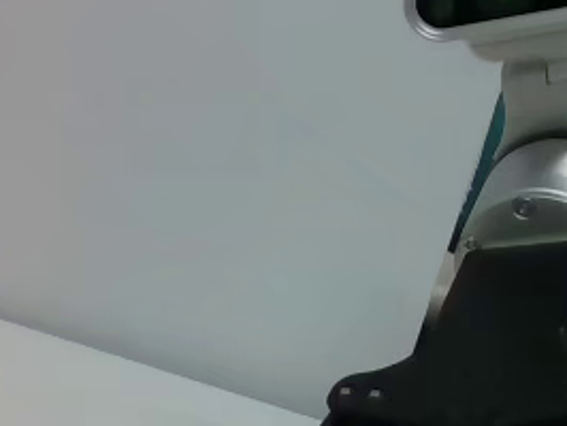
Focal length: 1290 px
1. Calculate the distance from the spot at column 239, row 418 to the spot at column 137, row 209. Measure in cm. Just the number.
15.2
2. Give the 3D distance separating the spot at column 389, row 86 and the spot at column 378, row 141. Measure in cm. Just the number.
3.4
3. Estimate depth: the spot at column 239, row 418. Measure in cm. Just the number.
77.6
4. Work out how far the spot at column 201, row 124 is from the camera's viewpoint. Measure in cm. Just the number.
81.5
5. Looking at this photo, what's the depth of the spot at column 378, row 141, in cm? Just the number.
81.0
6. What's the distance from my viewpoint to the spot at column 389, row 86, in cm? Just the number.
80.4
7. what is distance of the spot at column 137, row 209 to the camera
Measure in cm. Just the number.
82.8
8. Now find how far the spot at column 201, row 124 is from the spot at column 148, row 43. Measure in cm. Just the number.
5.8
